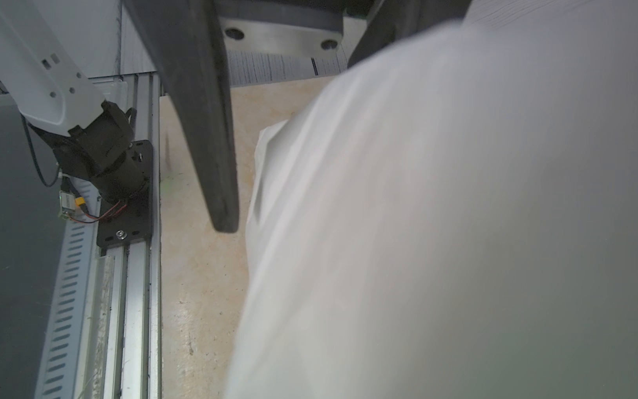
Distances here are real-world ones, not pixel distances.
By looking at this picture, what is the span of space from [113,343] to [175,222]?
16.7 cm

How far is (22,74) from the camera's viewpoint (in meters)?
0.282

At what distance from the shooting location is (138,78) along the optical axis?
0.574m

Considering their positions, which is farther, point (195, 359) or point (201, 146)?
point (195, 359)

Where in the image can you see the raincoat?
(451, 254)

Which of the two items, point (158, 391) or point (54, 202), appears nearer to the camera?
point (158, 391)

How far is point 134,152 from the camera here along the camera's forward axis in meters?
0.476

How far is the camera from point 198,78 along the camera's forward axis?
66mm

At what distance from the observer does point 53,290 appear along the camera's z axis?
37.1 cm

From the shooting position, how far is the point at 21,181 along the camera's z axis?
1.512 feet

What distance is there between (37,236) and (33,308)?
0.347ft

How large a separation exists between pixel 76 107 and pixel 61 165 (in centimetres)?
9.8

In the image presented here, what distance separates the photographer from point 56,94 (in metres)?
0.302

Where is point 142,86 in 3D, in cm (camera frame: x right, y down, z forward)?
(-34.8, -20.5, 56.1)

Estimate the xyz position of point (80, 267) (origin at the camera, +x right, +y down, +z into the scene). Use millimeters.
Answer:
(-336, 91, 387)

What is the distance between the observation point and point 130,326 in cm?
34.7

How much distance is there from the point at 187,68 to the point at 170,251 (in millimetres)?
404

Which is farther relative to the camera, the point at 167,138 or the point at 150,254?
the point at 167,138
